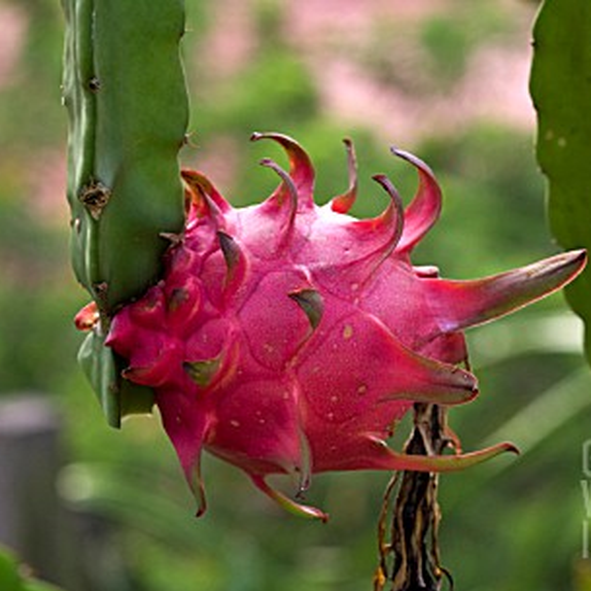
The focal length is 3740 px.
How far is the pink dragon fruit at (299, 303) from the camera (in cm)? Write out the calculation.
Endpoints: (84, 306), (524, 306)
Real span: about 12.7 cm
Span in pixels = 524 - 84 = 440 px
Depth = focal length * real span / span in pixels = 3740 * 12.7 / 440 = 108.0 cm
